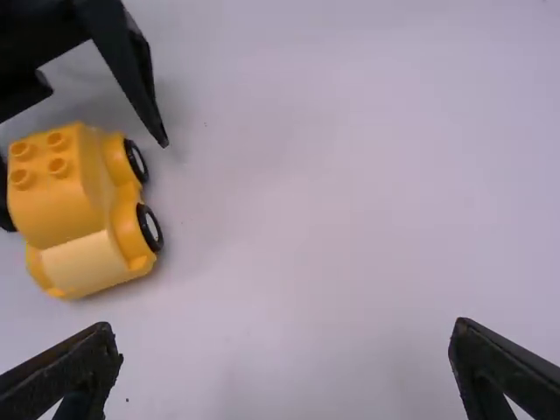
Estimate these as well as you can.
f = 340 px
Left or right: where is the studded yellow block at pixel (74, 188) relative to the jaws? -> left
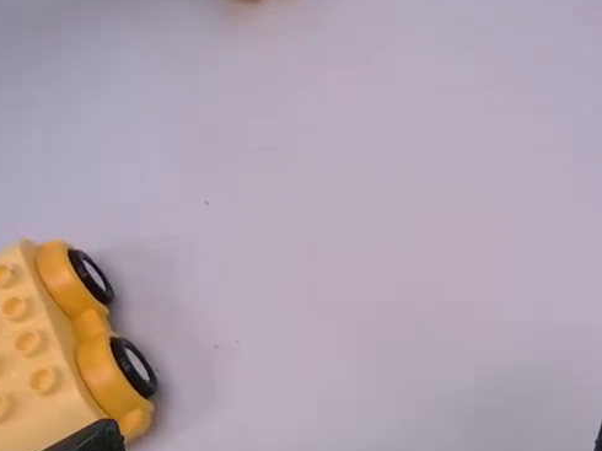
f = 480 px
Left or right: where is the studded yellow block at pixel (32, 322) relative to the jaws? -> left
